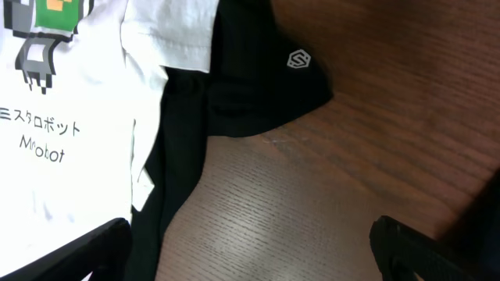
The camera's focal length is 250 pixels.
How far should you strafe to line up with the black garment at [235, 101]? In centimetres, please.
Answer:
left by 1.3 centimetres
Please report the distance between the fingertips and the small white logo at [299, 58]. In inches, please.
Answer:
6.0 inches
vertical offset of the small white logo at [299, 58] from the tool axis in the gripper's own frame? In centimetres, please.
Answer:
up by 4.1 centimetres
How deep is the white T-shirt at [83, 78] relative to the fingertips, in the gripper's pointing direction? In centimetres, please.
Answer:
14.8 centimetres
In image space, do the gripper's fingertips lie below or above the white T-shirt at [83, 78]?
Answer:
below
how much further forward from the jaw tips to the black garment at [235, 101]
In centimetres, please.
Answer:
13.2 centimetres
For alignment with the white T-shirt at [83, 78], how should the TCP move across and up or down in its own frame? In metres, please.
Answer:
left by 0.145 metres; up by 0.025 metres
